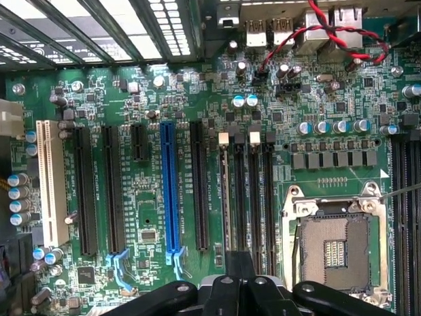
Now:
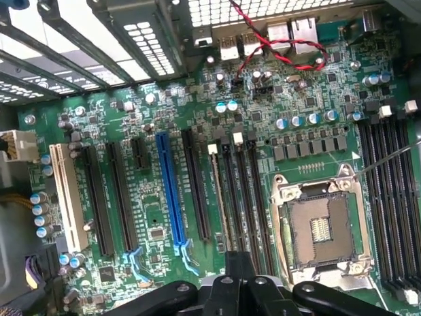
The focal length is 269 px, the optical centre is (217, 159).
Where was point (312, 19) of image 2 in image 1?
[359, 10]
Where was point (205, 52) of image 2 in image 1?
[228, 37]
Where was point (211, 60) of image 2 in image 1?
[235, 45]
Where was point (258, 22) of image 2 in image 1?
[296, 5]
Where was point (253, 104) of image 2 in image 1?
[275, 102]
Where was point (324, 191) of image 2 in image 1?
[343, 210]
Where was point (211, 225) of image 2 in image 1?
[211, 233]
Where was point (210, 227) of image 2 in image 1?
[209, 235]
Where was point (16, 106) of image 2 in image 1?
[5, 72]
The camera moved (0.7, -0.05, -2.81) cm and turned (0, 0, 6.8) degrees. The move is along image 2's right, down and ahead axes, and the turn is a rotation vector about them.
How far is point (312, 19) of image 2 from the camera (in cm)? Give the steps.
In image 1: (359, 10)
Lens distortion: small
With the camera's turn undone = (359, 10) rotated by (0, 0, -6.8) degrees = (340, -6)
Parallax in x = 340 − 312 = 28 px
Pixels from centre = 340 − 217 = 123 px
Depth = (focal length × move right − pixels from centre × move ahead) ÷ parallax = (269 × 0.7 − 123 × (-2.81)) ÷ 28 = (188.3 − (-345.63)) ÷ 28 = 533.93 ÷ 28 = 19.1 cm
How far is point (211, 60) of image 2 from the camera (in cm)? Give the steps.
In image 1: (235, 45)
Lens distortion: small
With the camera's turn undone = (235, 45) rotated by (0, 0, -6.8) degrees = (221, 44)
Parallax in y = 44 − 60 = -16 px
Pixels from centre = 44 − 159 = -115 px
Depth = (focal length × move down − pixels from centre × move ahead) ÷ parallax = (269 × (-0.05) − (-115) × (-2.81)) ÷ (-16) = (-13.45 − 323.15) ÷ (-16) = -336.6 ÷ (-16) = 21.0 cm
